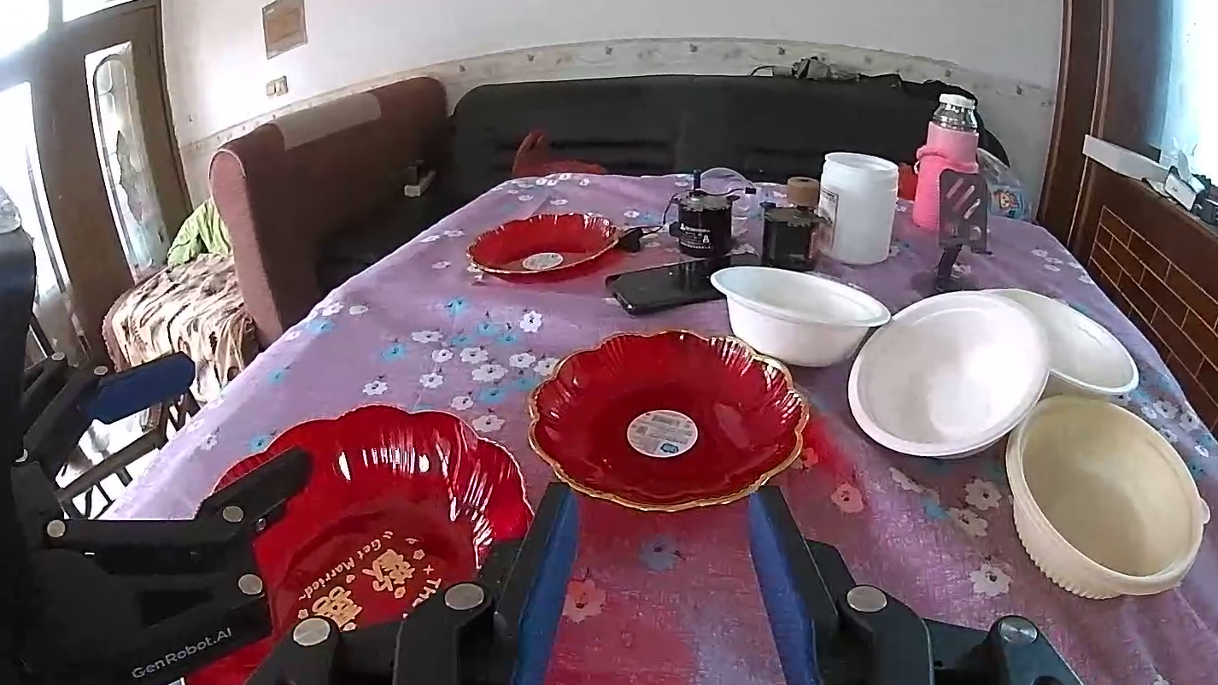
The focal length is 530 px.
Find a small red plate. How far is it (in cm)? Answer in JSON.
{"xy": [675, 419], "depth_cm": 33.6}
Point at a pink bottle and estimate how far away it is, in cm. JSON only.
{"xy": [955, 134], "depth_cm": 53.1}
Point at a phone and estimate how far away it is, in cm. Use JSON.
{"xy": [679, 284], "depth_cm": 47.4}
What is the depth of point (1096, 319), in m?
0.412
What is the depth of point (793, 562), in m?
0.088
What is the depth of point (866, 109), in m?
1.387
